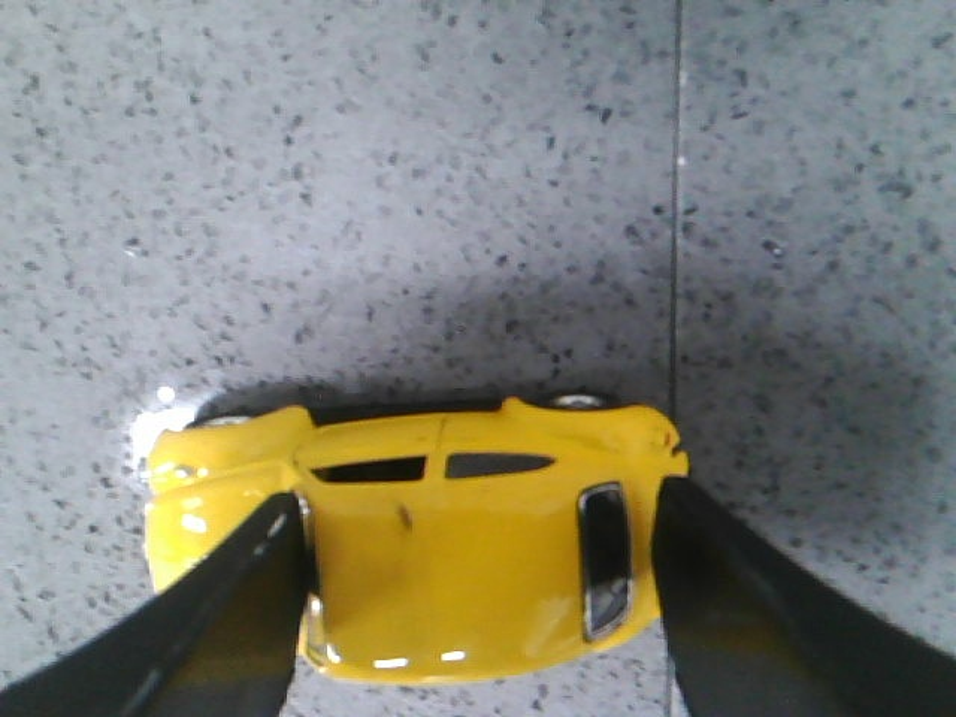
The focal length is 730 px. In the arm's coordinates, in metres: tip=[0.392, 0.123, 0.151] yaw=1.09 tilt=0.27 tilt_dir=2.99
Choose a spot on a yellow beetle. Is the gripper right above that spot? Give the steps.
Yellow beetle: at (480, 538)
Spot straight below the gripper: (492, 543)
Error right in the image ~ -0.001 m
Error up in the image ~ 0.002 m
Image right, in the arm's axes = (cos(yaw), sin(yaw)) = (cos(1.09), sin(1.09)) = (0.462, 0.887)
Image up, in the arm's axes = (-sin(yaw), cos(yaw)) = (-0.887, 0.462)
Move = error right * image right + error up * image up = -0.001 * (0.462, 0.887) + 0.002 * (-0.887, 0.462) = (-0.002, 0.000) m
New position = tip + move = (0.392, 0.123) + (-0.002, 0.000) = (0.390, 0.123) m
Length of the move = sqrt((-0.002)**2 + 0.000**2) = 0.002 m
Lined up (within 0.02 m)? 0.002 < 0.02, so yes
